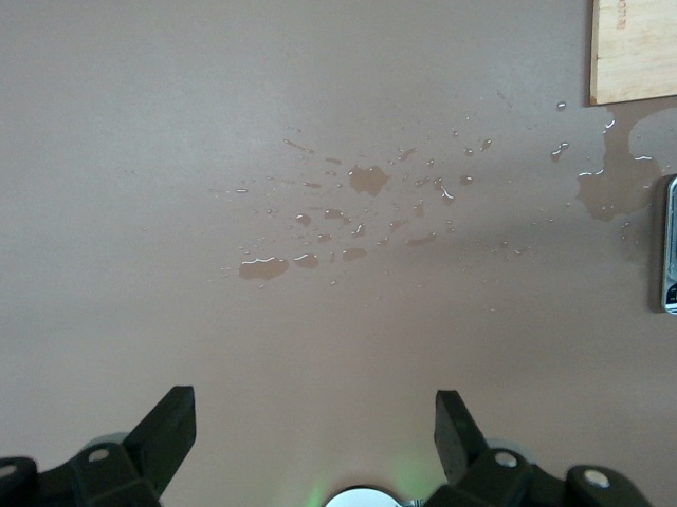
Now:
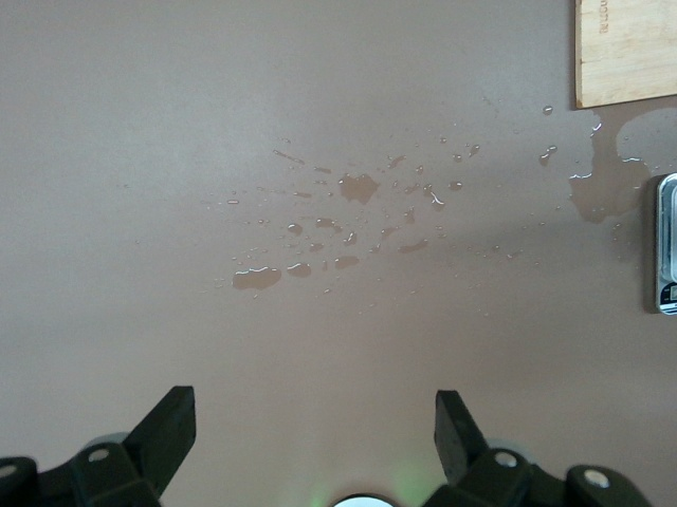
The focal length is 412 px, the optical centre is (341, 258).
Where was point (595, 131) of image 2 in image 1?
[607, 128]
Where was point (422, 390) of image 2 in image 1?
[424, 385]
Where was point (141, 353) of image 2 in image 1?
[144, 341]
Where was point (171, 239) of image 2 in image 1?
[178, 226]
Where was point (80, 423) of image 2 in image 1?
[82, 409]
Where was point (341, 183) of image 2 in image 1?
[350, 174]
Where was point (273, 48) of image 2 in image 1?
[286, 35]
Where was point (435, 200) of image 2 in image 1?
[445, 194]
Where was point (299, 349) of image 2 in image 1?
[304, 340]
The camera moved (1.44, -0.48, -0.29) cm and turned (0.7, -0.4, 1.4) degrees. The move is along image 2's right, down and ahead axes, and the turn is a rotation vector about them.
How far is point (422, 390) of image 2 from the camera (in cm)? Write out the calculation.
Same point in image 1: (424, 385)
Lens distortion: small
With the camera's turn undone = (424, 385) rotated by (-0.7, 0.4, -1.4) degrees = (430, 389)
Disparity in x = 430 - 422 = 8 px, too small to triangulate
Estimated depth ≈ 64.7 cm
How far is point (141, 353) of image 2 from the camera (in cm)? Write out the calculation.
Same point in image 1: (144, 341)
Lens distortion: small
With the camera's turn undone = (144, 341) rotated by (-0.7, 0.4, -1.4) degrees = (149, 351)
Disparity in x = 149 - 141 = 8 px, too small to triangulate
Estimated depth ≈ 64.1 cm
